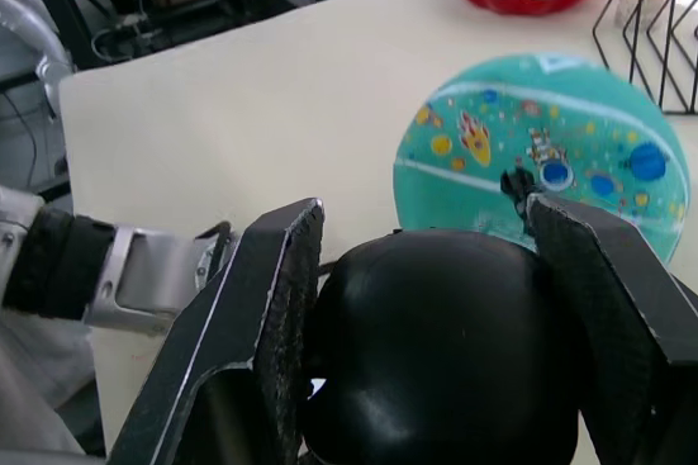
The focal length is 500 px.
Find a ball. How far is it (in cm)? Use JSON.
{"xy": [580, 129], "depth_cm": 25.4}
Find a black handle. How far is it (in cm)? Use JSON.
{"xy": [441, 357], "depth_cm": 6.7}
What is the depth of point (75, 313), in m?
0.284
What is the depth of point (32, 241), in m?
0.274
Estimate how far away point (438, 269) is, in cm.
7.6
